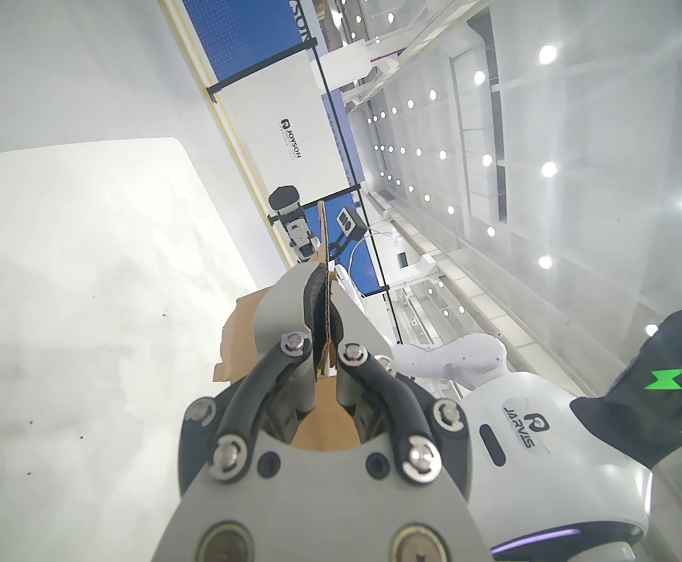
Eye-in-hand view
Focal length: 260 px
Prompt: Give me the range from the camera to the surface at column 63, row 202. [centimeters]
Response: 28.5 centimetres

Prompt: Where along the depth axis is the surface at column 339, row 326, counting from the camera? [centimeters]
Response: 10.7 centimetres

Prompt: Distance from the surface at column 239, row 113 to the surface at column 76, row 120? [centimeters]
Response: 198.5 centimetres

